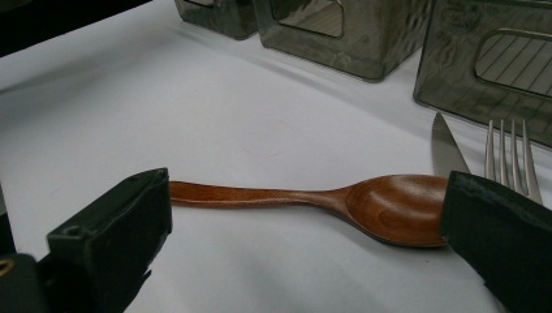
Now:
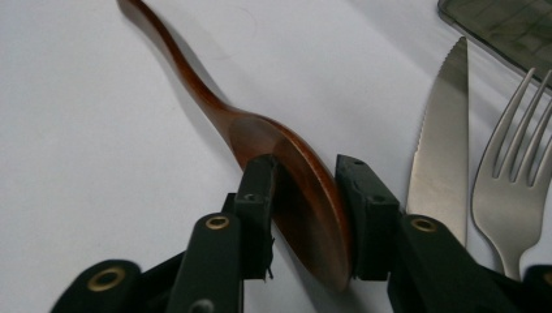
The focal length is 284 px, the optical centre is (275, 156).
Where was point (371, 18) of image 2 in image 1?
[372, 112]
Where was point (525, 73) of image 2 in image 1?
[488, 126]
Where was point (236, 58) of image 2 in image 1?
[286, 152]
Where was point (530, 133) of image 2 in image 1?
[509, 162]
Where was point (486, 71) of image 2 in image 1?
[462, 130]
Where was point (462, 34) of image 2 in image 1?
[437, 111]
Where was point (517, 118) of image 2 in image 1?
[496, 154]
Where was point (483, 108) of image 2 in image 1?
[471, 153]
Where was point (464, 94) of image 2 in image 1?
[454, 146]
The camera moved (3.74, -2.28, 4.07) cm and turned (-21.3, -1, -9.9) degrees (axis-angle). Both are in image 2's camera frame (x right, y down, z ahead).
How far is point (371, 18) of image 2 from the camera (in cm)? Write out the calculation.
Same point in image 1: (372, 112)
Lens distortion: small
Without the rotation = (372, 112) rotated by (21.3, 1, 9.9) degrees = (407, 13)
Disparity in x = 407 - 371 = 36 px
Pixels from centre = 407 - 275 = 132 px
Depth = (focal length * move right - pixels from centre * move ahead) / disparity = (284 * 3.74 - 132 * 4.07) / 36 = (1062.16 - 537.24) / 36 = 524.92 / 36 = 14.6 cm
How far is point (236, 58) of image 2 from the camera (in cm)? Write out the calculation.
Same point in image 1: (286, 152)
Lens distortion: small
Without the rotation = (286, 152) rotated by (21.3, 1, 9.9) degrees = (302, 44)
Disparity in x = 302 - 236 = 66 px
Pixels from centre = 302 - 275 = 27 px
Depth = (focal length * move right - pixels from centre * move ahead) / disparity = (284 * 3.74 - 27 * 4.07) / 66 = (1062.16 - 109.89) / 66 = 952.27 / 66 = 14.4 cm
